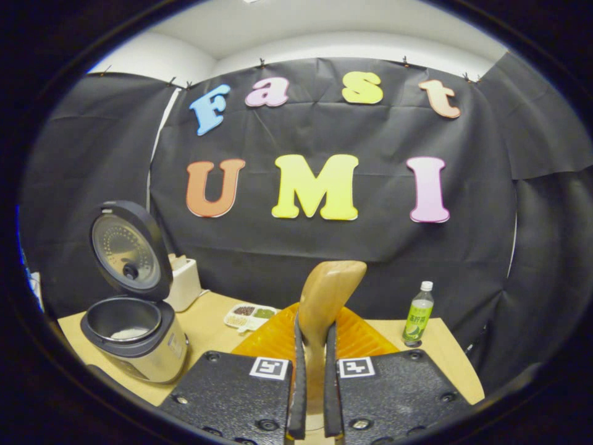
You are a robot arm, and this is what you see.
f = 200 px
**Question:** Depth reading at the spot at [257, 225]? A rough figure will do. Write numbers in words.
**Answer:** Eight hundred fifty millimetres.

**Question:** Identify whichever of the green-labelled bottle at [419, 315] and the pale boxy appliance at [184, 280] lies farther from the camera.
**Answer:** The pale boxy appliance.

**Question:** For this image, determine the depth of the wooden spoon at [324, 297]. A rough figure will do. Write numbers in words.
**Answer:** Ninety-eight millimetres.

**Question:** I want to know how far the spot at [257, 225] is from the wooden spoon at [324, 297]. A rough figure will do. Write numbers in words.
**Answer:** Seven hundred seventy-four millimetres.

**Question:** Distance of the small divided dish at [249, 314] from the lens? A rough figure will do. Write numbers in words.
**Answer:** Six hundred five millimetres.

